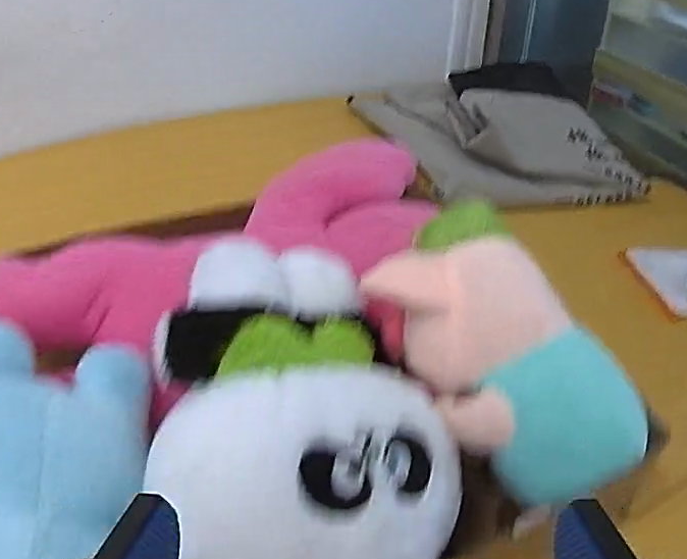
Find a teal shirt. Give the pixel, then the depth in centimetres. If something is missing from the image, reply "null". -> (524, 373), 30.8 centimetres
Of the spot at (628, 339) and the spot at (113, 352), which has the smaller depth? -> the spot at (113, 352)
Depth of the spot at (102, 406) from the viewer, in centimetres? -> 28.4 centimetres
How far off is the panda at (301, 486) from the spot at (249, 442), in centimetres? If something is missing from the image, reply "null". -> 2.8 centimetres
